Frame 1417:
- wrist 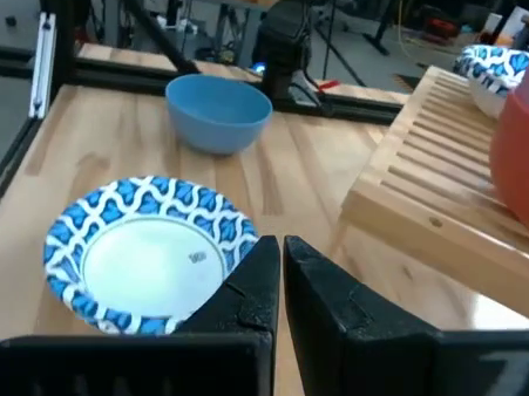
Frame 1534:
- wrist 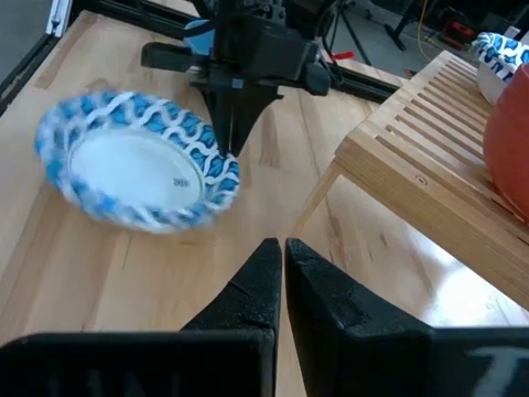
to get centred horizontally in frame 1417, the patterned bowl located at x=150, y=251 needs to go right.
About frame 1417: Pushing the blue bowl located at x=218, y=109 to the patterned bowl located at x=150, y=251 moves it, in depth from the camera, closer
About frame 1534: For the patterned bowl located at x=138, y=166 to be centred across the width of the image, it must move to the right.
